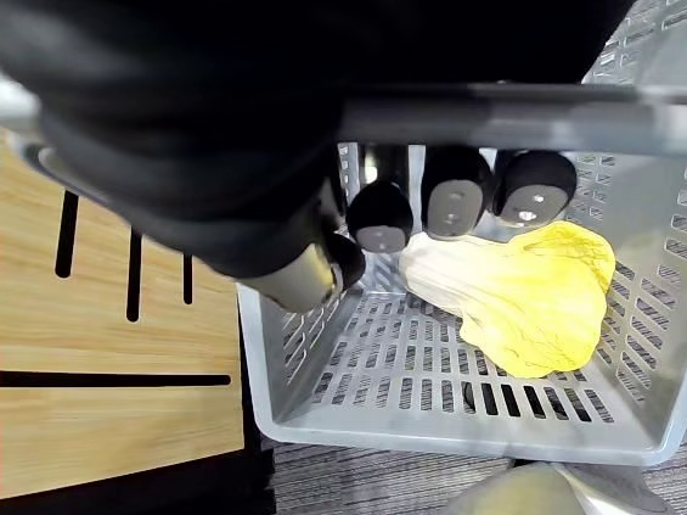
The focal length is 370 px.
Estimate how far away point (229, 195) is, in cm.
5.5
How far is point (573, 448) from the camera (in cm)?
24.1
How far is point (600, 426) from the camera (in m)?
0.255
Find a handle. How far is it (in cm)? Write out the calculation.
Pixel: (546, 117)
Edge pixels: (558, 149), (561, 86)
Size in pixels = √((561 - 558)² + (149 - 86)²) = 63 px
True size ≈ 1.1 cm
Distance from the camera = focal length · true size / size in pixels = 370 · 1.1 / 63 = 6.5 cm
